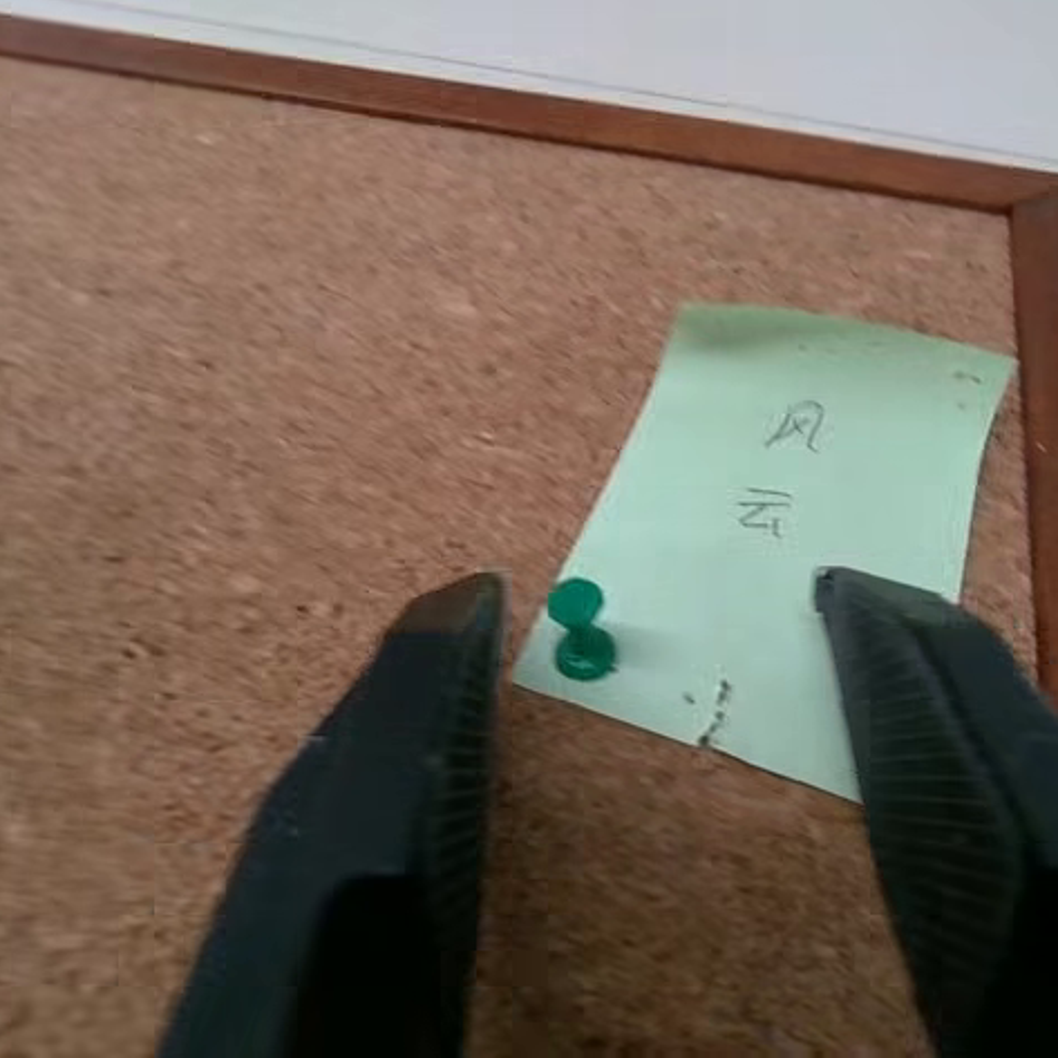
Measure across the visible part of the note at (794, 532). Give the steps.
Physical size ≈ 5.0 cm
Edge pixels: (614, 470), (959, 589)
Size in the image = √((959 - 614)² + (589 - 470)²) = 365 px
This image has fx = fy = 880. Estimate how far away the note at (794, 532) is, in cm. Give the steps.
Depth = focal length · physical size / size in the image = 880 · 5.0 / 365 = 12.1 cm
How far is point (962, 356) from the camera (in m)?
0.148
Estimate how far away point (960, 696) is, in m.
0.080
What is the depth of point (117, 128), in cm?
19.3
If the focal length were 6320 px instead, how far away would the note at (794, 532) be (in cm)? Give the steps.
Depth = focal length · physical size / size in the image = 6320 · 5.0 / 365 = 86.6 cm
